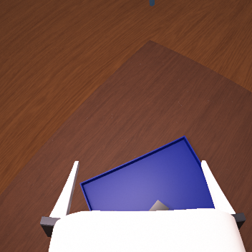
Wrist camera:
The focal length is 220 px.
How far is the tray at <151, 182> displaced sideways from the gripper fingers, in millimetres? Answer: right by 39 mm
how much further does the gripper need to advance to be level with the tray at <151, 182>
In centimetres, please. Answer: 21.0 cm
